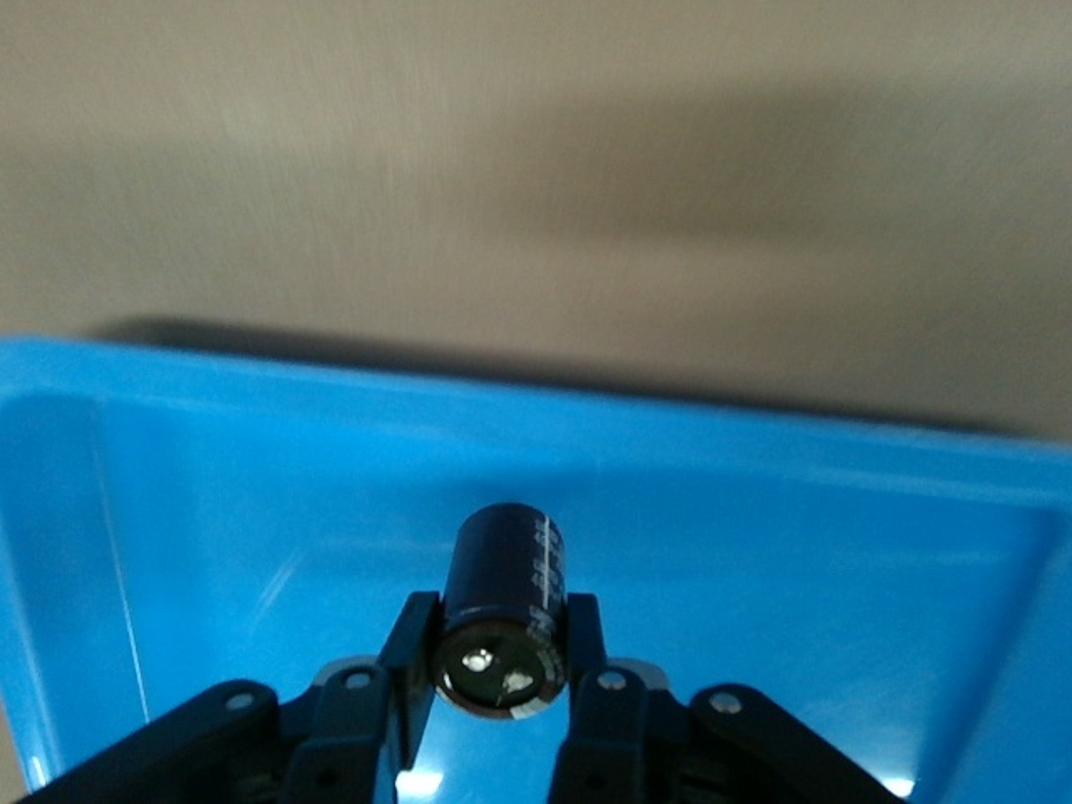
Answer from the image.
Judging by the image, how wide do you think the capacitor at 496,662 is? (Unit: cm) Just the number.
2.6
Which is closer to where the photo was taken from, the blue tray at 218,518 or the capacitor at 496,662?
capacitor
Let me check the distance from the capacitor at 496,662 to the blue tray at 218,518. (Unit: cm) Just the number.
11.5
